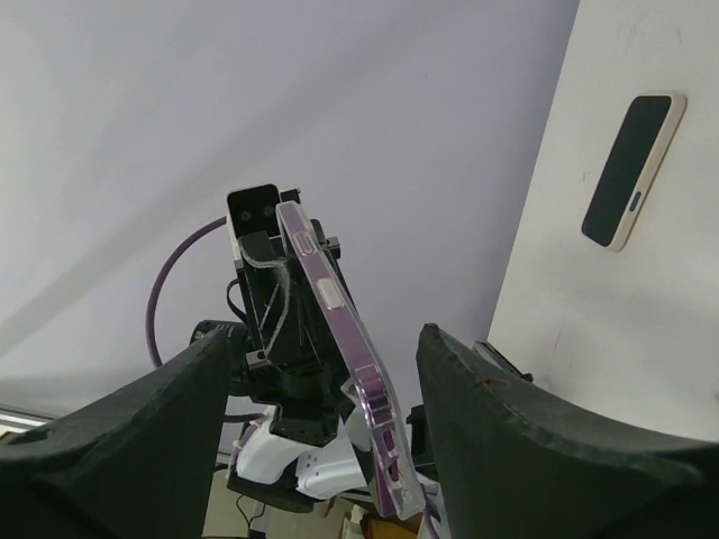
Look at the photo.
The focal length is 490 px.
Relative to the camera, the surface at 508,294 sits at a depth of 29.6 inches.
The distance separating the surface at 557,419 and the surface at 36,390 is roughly 38.0 inches.
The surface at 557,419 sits 3.1 inches from the camera.
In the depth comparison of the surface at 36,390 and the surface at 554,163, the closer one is the surface at 554,163.
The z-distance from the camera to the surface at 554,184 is 27.0 inches.
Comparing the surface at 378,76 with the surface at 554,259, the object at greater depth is the surface at 378,76.
